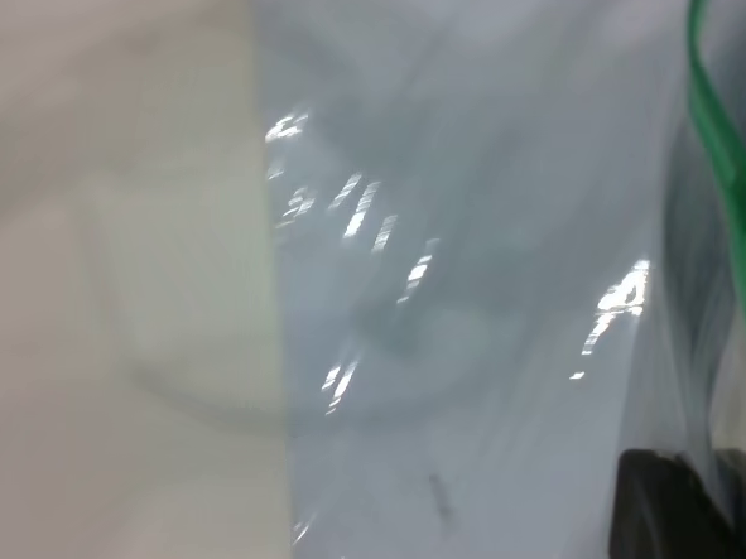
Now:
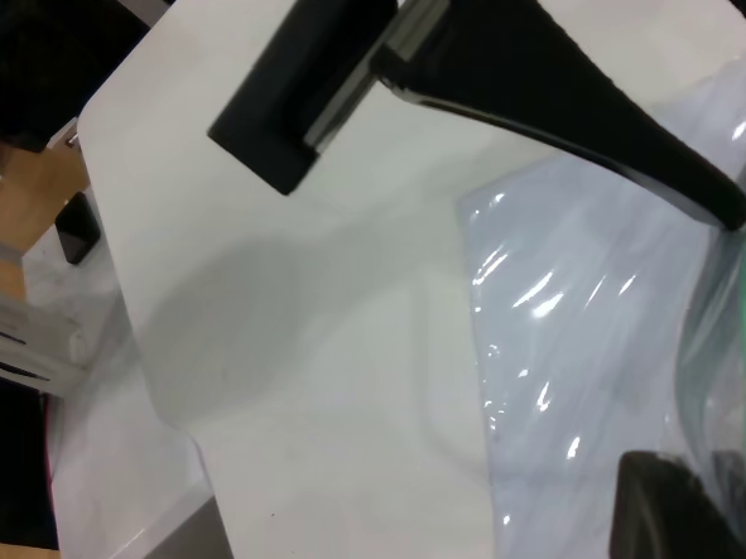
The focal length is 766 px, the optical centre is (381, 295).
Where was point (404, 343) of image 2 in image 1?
[105, 248]
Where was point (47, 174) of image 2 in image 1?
out of view
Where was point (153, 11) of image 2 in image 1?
out of view
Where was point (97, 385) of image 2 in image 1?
out of view
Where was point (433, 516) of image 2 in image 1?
[143, 451]
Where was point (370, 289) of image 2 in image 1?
[60, 182]
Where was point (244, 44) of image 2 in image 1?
out of view
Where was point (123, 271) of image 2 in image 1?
out of view
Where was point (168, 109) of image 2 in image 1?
out of view
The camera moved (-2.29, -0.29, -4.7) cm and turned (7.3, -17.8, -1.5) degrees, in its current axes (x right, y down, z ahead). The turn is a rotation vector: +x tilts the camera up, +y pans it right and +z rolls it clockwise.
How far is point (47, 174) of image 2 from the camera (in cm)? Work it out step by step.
In image 1: out of view, so can't triangulate
Depth by eye ≈ 234.4 cm
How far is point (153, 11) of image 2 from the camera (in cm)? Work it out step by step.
In image 1: out of view, so can't triangulate
Depth by eye ≈ 122.4 cm
